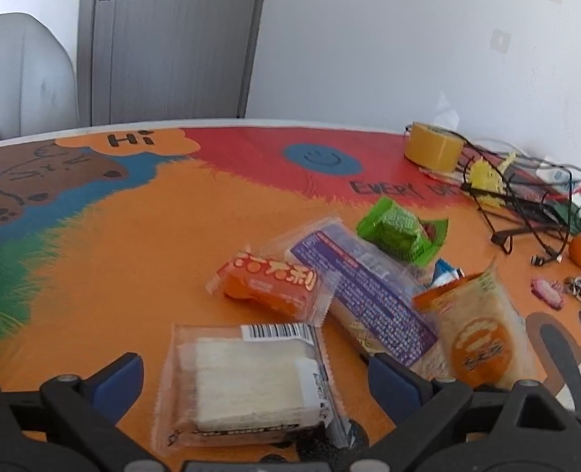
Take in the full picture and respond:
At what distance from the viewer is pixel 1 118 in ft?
2.07

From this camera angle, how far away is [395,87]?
3.456 feet

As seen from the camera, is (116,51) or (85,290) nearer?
(85,290)

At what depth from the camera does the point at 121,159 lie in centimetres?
34.8

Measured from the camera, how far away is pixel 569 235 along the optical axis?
464 mm

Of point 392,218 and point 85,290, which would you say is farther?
point 392,218

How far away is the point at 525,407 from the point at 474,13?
38.90 inches

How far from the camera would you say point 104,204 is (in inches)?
10.92

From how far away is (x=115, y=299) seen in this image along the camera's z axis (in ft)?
0.66

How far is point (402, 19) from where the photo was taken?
3.185ft

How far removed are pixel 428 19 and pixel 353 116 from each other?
43.3 centimetres

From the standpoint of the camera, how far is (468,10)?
2.534 feet

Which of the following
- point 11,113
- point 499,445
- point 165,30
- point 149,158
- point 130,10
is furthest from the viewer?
point 165,30

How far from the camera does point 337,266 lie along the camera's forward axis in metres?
0.22

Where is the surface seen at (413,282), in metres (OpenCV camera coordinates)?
(0.071, 0.026, 0.214)

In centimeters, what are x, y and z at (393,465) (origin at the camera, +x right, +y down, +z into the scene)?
(2.0, 4.1, 5.9)

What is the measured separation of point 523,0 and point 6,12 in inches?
71.81

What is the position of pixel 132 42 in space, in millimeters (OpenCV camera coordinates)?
(-697, -903, 1496)

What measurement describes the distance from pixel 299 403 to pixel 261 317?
0.248 ft

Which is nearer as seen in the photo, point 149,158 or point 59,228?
point 59,228

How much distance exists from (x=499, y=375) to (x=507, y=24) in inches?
35.06

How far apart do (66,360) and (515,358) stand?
20.4cm

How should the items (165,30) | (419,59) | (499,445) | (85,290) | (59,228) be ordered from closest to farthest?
(499,445) < (85,290) < (59,228) < (419,59) < (165,30)
